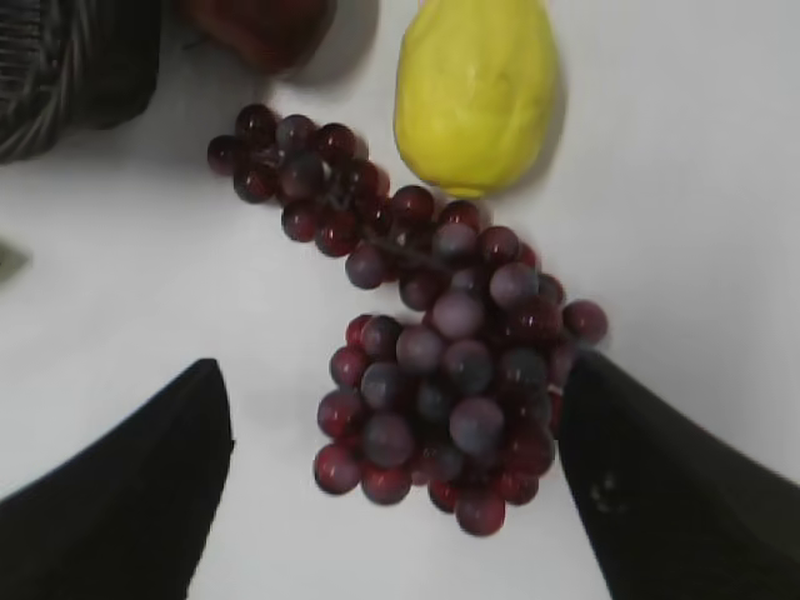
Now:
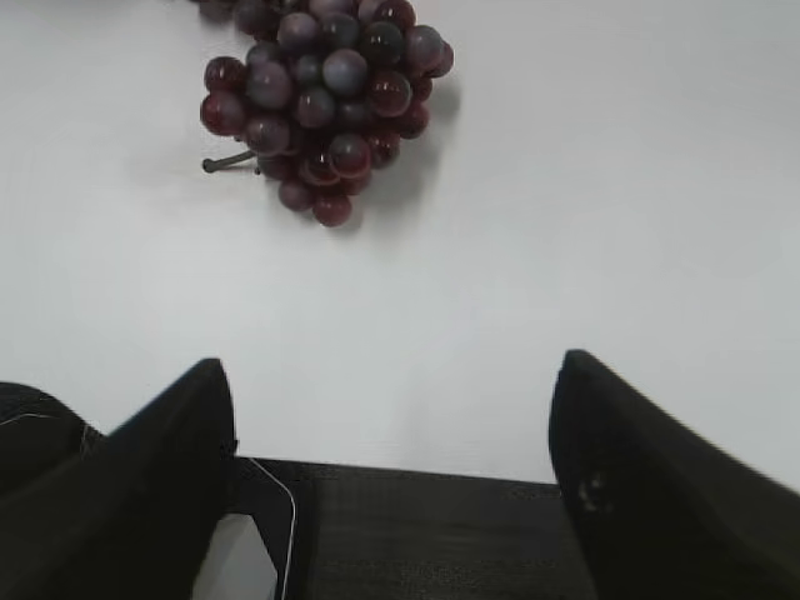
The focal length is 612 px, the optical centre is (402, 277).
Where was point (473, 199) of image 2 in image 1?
hidden
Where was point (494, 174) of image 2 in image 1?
hidden
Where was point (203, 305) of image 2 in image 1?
[328, 550]
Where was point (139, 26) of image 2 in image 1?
[246, 248]
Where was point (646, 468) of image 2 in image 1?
on the gripper
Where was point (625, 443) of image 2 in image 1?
on the gripper
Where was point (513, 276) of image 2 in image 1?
hidden
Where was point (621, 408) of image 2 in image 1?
on the gripper
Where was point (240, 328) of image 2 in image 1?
[366, 574]
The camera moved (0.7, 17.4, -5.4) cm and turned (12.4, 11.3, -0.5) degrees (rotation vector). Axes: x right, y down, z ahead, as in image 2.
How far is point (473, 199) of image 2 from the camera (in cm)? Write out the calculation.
Match in image 1: hidden, so can't triangulate
Depth ≈ 31.9 cm
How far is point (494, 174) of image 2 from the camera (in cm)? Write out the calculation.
Match in image 1: hidden, so can't triangulate
Depth ≈ 32.2 cm
